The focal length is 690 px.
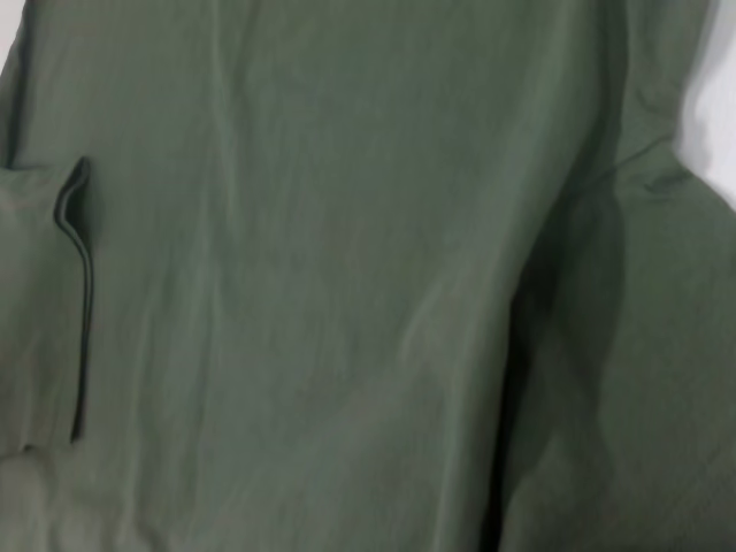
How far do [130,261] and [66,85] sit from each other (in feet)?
0.57

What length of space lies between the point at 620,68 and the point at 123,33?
333 mm

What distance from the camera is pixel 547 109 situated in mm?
247

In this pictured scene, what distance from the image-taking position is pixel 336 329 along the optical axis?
0.930 ft

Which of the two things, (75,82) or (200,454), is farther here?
(75,82)

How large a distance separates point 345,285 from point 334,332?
20 mm

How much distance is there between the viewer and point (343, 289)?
28.7cm

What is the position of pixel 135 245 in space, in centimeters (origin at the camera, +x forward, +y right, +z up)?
(37.9, -13.0, 1.8)

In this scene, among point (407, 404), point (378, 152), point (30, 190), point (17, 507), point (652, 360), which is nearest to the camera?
point (652, 360)

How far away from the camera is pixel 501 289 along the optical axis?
0.24 meters

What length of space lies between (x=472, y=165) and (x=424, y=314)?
0.196 ft

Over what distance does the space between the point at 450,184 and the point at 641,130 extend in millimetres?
71

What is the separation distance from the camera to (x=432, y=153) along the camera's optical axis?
278 millimetres

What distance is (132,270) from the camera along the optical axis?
37.4cm

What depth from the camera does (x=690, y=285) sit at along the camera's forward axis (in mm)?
209

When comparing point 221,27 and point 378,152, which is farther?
point 221,27

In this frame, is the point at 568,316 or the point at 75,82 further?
the point at 75,82

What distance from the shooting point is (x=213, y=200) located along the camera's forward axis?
350mm

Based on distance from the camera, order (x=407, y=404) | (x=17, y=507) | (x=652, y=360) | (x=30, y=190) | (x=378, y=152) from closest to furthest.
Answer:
(x=652, y=360)
(x=407, y=404)
(x=378, y=152)
(x=17, y=507)
(x=30, y=190)

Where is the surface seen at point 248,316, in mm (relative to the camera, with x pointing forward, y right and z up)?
(314, -57, -17)

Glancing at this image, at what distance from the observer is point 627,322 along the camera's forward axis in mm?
216

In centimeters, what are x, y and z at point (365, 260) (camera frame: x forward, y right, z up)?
(28.4, -0.4, 0.7)

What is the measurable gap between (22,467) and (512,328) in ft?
0.96
